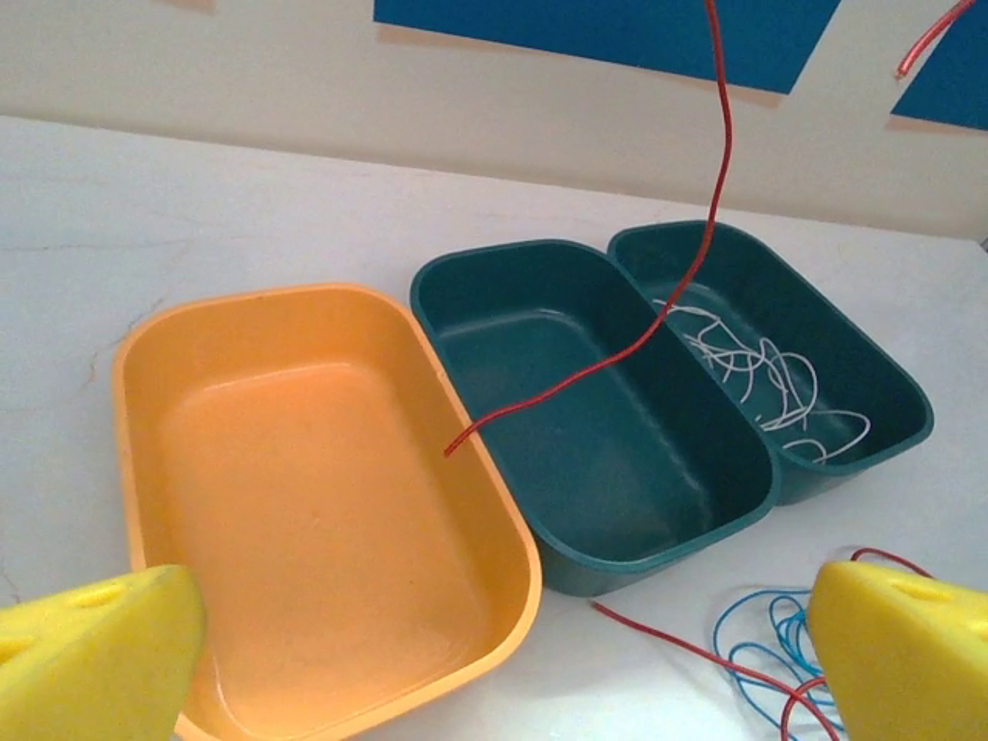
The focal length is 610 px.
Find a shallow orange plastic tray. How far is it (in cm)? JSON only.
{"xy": [365, 564], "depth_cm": 32.3}
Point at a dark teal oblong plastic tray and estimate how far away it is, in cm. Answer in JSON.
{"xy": [636, 470], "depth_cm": 40.2}
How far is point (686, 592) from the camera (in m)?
0.355
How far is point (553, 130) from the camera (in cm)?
61.1
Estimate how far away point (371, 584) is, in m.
0.317
